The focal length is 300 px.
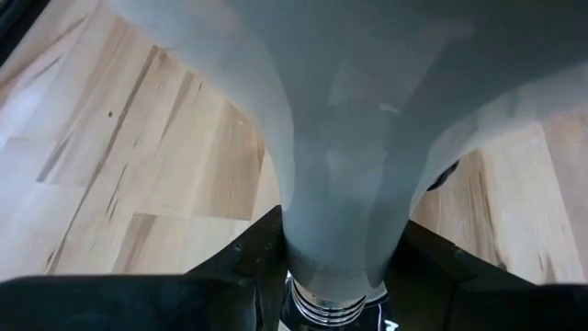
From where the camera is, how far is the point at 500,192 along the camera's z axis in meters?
0.210

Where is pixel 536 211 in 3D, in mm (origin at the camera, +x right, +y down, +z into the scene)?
(165, 30, 203)

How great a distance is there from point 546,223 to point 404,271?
0.187m

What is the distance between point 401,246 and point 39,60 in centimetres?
36.4

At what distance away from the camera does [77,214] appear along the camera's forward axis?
215 millimetres

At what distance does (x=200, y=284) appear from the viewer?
36mm

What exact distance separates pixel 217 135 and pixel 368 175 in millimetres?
193

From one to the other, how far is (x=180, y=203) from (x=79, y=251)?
0.243 feet

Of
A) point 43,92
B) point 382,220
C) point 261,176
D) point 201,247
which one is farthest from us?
point 43,92

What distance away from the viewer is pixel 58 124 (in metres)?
0.251

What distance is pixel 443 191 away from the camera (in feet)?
0.695

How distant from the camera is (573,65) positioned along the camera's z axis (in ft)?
0.160

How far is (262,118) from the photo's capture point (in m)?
0.067

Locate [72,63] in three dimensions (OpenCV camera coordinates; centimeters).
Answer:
(-21.3, -10.0, 28.0)

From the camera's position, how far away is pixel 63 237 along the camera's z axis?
0.208 meters

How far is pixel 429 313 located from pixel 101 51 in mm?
343

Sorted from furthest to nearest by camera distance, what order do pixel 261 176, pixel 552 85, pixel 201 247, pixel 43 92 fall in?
pixel 43 92 → pixel 261 176 → pixel 201 247 → pixel 552 85

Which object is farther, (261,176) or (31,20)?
(31,20)

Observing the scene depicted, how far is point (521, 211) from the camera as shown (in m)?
0.204

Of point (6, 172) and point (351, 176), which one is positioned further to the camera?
point (6, 172)

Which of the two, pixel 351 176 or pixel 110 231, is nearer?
pixel 351 176

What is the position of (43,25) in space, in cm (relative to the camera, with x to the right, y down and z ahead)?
(-26.1, -14.8, 30.4)
